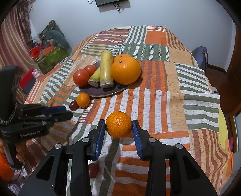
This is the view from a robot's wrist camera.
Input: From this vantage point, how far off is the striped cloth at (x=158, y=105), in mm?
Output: Roughly 176 mm
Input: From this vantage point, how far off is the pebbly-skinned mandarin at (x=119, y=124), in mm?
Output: Roughly 104 mm
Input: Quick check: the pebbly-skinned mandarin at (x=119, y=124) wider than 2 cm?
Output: Yes
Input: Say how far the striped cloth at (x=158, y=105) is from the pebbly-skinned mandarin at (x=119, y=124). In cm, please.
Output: Roughly 11 cm
